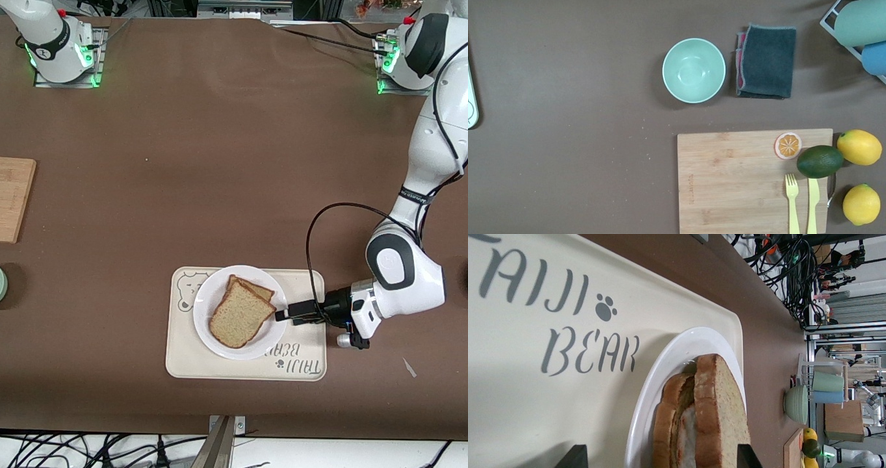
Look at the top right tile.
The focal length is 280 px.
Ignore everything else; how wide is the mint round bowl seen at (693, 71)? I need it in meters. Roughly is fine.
0.12m.
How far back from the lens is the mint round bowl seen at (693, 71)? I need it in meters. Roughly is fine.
0.57m.
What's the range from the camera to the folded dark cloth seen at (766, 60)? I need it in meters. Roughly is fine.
0.56m.
